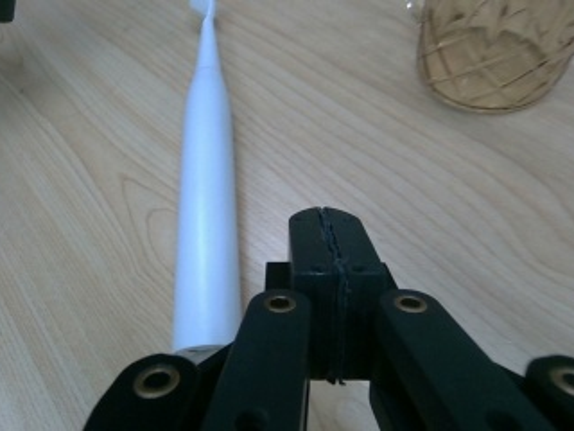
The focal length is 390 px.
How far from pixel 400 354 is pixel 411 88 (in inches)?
7.06

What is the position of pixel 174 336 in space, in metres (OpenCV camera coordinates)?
(-0.042, 0.045, 0.146)

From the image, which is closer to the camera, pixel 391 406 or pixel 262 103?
pixel 391 406

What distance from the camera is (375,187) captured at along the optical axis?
7.09 inches

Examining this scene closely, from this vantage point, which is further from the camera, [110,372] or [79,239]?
[79,239]

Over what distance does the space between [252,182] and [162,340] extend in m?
0.081

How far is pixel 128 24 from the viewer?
0.272 meters

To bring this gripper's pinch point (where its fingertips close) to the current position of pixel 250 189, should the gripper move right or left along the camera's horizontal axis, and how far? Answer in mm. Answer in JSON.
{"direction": "left", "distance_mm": 27}

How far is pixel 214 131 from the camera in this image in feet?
0.597

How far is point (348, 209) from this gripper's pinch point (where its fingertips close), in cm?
6.7

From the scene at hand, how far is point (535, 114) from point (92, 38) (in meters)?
0.279

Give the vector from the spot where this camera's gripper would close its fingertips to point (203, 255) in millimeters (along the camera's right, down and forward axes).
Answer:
(-42, 9, 41)

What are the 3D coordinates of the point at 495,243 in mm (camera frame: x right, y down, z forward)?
(86, 11, 159)

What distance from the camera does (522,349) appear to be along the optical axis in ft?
0.454

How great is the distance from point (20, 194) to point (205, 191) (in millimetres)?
110

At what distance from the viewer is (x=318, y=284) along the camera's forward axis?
0.079 meters

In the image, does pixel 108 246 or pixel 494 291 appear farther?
pixel 108 246

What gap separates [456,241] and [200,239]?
106 millimetres

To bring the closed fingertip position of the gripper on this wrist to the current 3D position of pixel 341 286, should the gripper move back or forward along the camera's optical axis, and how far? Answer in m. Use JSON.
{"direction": "back", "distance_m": 0.034}

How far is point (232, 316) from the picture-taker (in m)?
0.146

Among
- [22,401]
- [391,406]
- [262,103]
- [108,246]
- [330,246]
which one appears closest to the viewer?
[391,406]

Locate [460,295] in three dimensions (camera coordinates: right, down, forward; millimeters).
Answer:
(67, 31, 151)

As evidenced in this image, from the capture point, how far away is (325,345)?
3.12 inches

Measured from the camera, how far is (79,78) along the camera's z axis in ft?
0.811

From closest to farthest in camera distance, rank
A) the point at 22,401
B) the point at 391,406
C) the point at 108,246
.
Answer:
the point at 391,406, the point at 22,401, the point at 108,246

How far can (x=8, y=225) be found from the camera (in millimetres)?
194

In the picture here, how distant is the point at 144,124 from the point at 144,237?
74 mm
